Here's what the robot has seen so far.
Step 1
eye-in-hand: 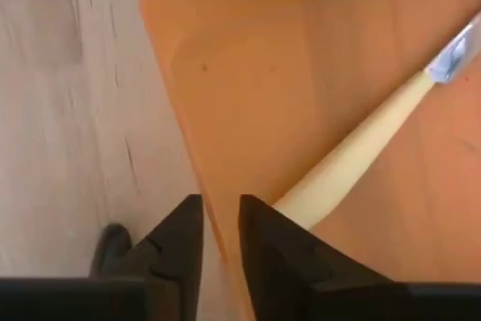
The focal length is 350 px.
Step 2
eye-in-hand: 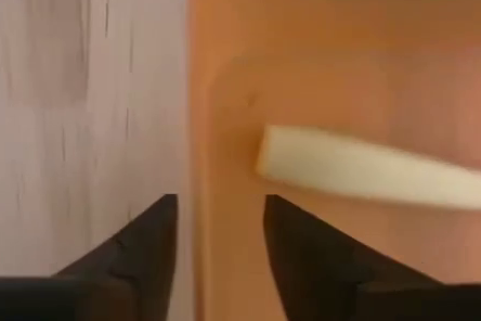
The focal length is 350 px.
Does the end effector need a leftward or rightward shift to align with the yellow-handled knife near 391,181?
right

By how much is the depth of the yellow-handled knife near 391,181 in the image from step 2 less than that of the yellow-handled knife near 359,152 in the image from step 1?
4.9 cm

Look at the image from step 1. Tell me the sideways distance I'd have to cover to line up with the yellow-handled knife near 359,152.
right by 6.9 cm

